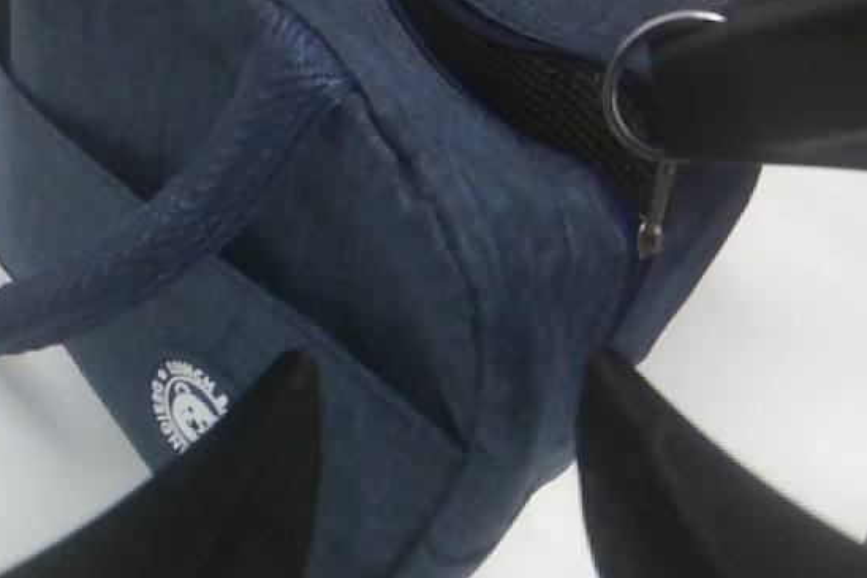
### Looking down the gripper's axis, how far ahead of the tips is the bag @ x=301, y=73, in centimetres?
3.3 cm.

### Should the end effector go left or right so it's aligned with the bag @ x=301, y=73?
Left.

### What's the end-effector-frame vertical offset between the gripper's line and the bag @ x=301, y=73, in centimetres?
Up: 4.8 cm.

